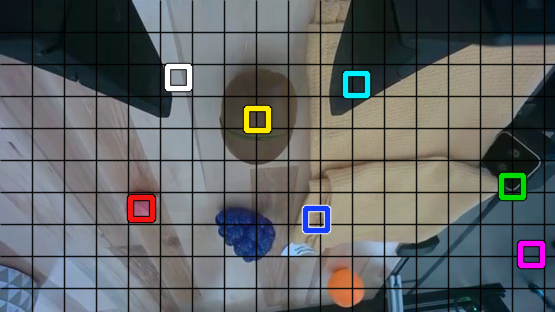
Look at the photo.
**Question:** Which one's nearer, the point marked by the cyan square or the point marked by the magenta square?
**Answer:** the point marked by the cyan square

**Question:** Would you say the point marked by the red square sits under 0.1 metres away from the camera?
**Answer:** no

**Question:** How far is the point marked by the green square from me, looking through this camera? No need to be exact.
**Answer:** 0.25 metres

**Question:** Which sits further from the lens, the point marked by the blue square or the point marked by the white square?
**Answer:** the point marked by the blue square

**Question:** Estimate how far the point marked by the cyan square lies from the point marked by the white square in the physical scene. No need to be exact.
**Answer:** 0.15 metres

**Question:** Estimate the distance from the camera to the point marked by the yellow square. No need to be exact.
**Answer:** 0.17 metres

